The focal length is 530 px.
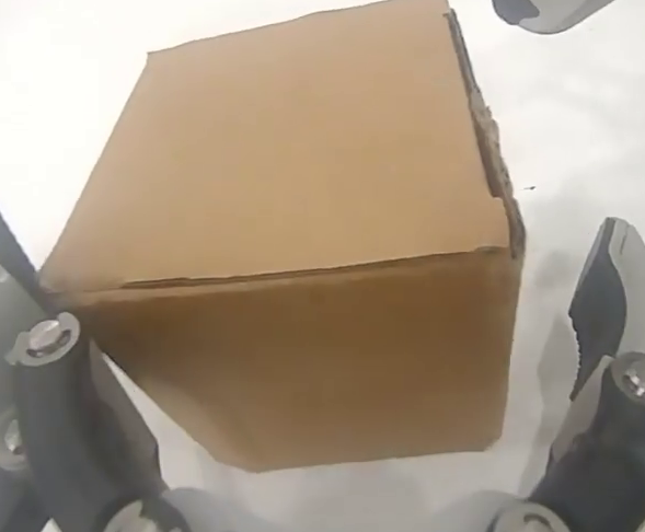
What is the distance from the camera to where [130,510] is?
0.066m

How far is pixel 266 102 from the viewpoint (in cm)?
10.7

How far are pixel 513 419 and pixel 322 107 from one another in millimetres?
96

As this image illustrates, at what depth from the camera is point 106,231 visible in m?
0.096

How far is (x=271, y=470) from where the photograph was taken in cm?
14.7

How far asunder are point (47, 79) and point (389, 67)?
286mm

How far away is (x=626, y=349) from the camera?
3.38 inches

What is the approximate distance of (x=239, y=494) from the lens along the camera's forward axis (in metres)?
0.145

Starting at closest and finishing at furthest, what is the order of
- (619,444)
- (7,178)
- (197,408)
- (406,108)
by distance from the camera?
1. (619,444)
2. (406,108)
3. (197,408)
4. (7,178)

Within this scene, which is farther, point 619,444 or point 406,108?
point 406,108

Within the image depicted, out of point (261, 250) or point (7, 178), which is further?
point (7, 178)

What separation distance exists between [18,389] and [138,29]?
316mm

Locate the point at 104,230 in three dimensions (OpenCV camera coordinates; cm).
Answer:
(-3.9, -0.6, 9.6)

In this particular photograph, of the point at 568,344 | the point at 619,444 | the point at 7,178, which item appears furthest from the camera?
the point at 7,178

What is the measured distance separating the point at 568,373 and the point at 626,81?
0.454ft

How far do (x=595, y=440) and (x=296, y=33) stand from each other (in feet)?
0.342

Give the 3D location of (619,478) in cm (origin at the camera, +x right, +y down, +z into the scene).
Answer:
(3.8, 2.8, 6.9)

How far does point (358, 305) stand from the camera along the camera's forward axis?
87 mm

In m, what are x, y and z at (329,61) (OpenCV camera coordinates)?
(0.001, -0.045, 0.113)

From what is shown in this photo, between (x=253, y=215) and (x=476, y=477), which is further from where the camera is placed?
(x=476, y=477)

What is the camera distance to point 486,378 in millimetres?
106

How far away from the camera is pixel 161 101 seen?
117 mm
